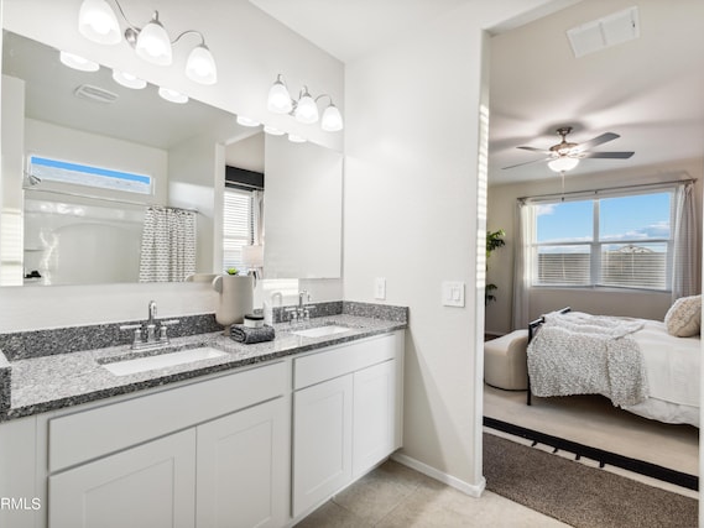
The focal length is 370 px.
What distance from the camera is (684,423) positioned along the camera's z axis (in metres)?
2.62

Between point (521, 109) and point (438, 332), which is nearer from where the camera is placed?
point (438, 332)

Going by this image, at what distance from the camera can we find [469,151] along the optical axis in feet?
6.31

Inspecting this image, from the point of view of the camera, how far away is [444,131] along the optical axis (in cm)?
202

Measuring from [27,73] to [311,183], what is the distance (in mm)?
1389

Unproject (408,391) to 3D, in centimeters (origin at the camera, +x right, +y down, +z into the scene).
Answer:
(33, 75, 216)

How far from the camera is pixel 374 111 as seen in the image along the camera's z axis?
92.6 inches

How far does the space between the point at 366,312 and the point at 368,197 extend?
29.3 inches

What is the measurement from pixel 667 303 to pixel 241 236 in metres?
5.53

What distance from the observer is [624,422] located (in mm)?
2801

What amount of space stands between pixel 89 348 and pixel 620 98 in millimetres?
3950

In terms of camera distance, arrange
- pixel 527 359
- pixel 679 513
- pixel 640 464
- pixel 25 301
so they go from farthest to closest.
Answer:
pixel 527 359
pixel 640 464
pixel 679 513
pixel 25 301

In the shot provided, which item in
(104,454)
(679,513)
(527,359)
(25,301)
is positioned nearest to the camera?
(104,454)

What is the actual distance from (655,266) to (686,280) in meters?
0.36

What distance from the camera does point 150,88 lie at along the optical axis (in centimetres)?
159

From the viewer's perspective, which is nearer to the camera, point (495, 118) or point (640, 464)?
point (640, 464)

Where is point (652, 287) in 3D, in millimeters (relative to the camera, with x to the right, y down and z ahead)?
(4015, 314, 4952)

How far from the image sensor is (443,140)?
2020 mm

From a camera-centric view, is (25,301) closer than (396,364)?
Yes

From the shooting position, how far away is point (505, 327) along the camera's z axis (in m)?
6.18

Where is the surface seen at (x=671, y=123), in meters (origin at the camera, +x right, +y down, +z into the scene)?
(3.00, -1.33, 3.49)

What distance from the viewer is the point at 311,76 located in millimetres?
2309

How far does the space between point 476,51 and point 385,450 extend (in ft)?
7.19
